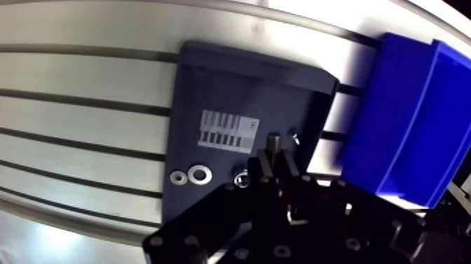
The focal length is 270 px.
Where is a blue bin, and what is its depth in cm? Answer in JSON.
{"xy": [406, 119], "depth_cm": 17.0}
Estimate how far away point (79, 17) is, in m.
0.192
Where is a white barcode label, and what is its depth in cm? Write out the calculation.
Position in the image: (228, 130)
Endpoints: (199, 127), (255, 137)
Size in the image = √((255 - 199)² + (137 - 127)²) = 57 px
Physical size ≈ 5.1 cm
Distance from the camera = focal length × physical size / size in the image = 270 × 5.1 / 57 = 24.2 cm
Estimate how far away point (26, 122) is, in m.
0.236
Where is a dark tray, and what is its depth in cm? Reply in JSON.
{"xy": [231, 92], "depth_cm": 22.4}
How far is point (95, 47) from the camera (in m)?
0.211
